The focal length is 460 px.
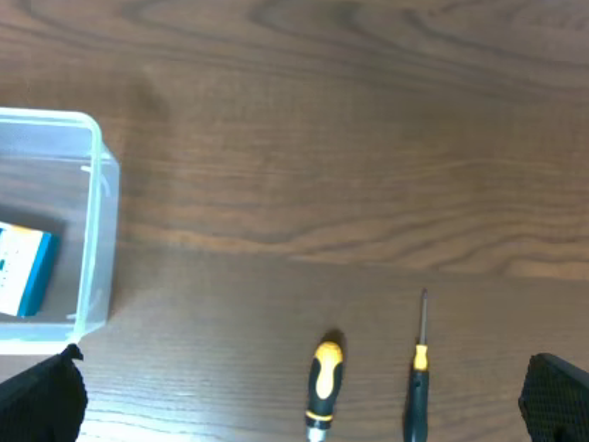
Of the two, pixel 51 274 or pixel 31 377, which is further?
pixel 51 274

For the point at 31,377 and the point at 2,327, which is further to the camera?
the point at 2,327

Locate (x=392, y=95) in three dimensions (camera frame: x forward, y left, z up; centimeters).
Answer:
(49.4, -10.6, 13.5)

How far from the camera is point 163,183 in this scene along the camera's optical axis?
1.505 ft

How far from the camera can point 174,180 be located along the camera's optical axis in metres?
0.460

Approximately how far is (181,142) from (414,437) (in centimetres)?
36.1

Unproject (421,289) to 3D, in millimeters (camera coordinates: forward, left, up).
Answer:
(461, -128, -69)

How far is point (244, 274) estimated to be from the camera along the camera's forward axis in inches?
17.73

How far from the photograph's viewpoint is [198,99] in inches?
18.74

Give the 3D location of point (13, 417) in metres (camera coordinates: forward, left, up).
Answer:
(0.075, 0.046, -0.032)

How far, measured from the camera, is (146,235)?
0.449m

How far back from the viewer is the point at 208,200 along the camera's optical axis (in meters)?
0.460

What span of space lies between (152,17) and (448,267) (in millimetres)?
405

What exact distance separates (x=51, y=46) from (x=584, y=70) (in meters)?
0.583

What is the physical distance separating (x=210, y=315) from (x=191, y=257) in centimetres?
5.9

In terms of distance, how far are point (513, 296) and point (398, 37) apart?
30.3cm

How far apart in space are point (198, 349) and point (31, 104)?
0.296 meters

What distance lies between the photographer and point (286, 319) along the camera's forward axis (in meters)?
0.447

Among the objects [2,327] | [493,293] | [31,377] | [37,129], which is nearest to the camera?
[31,377]

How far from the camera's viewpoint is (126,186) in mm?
456

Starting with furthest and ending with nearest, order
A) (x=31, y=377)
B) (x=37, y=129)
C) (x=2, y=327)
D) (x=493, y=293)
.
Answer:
(x=493, y=293) → (x=2, y=327) → (x=37, y=129) → (x=31, y=377)

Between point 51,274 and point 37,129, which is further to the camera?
point 51,274

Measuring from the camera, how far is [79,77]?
1.543 ft
